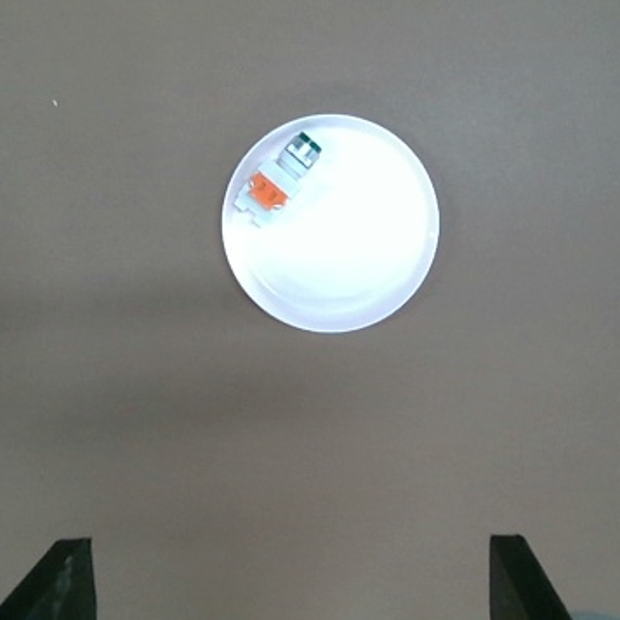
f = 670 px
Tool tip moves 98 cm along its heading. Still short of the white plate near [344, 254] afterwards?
no
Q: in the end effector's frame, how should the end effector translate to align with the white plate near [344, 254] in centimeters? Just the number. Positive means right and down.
2.3, -5.4
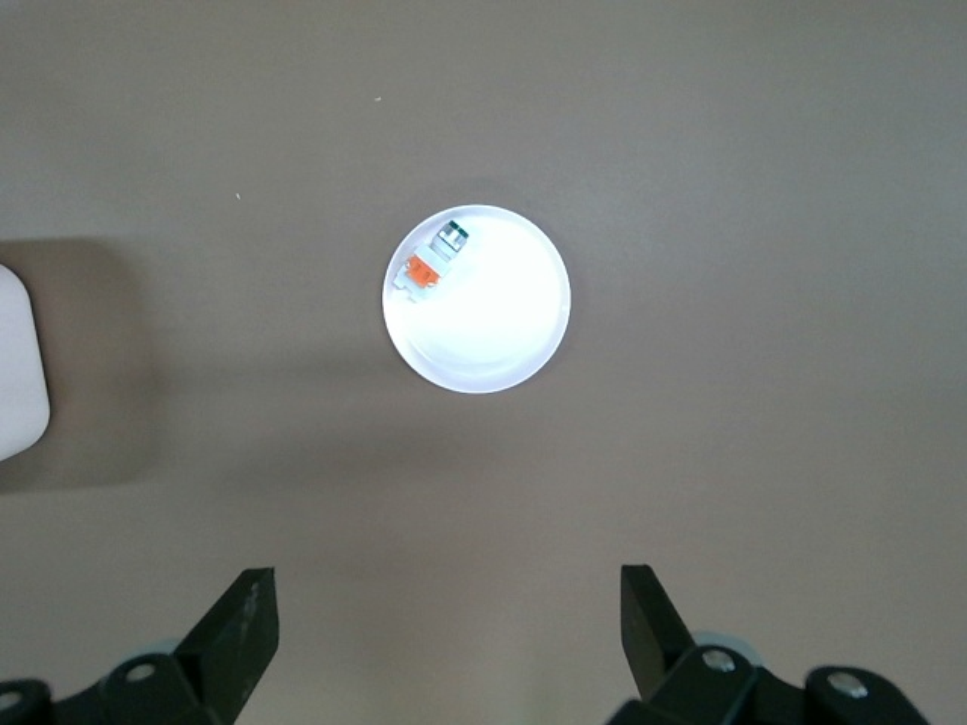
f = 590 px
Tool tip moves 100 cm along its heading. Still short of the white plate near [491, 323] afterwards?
no
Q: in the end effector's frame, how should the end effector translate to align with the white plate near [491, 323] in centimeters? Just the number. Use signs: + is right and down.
2.0, -5.1
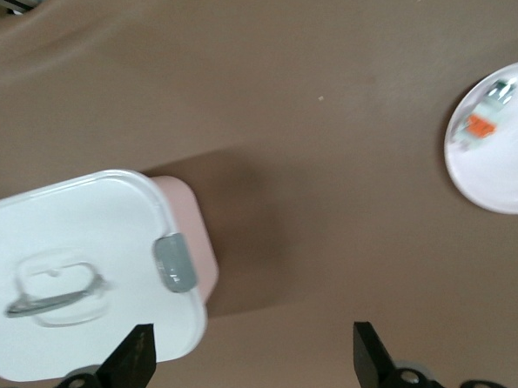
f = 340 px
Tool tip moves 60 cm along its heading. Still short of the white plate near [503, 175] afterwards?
no
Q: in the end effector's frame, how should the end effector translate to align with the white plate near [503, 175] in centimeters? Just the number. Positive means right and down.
31.4, -6.9
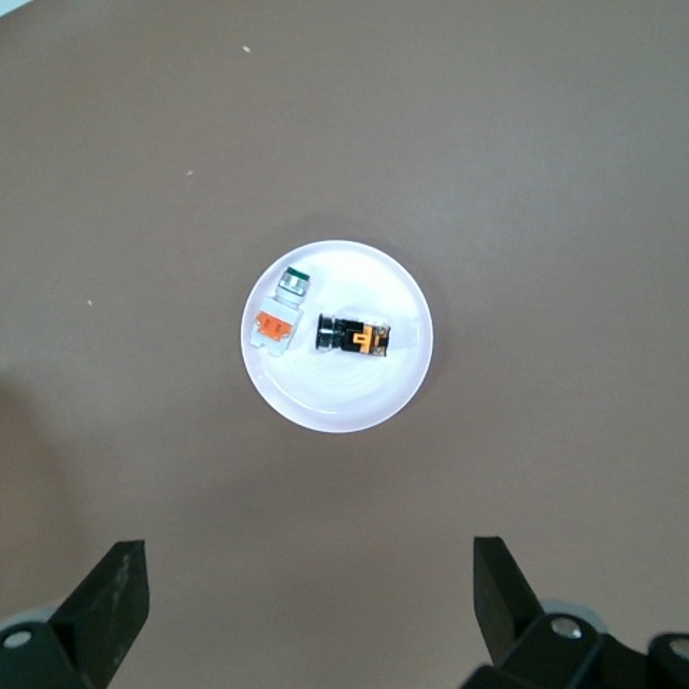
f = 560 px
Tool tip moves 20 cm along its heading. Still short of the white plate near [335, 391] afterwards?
yes
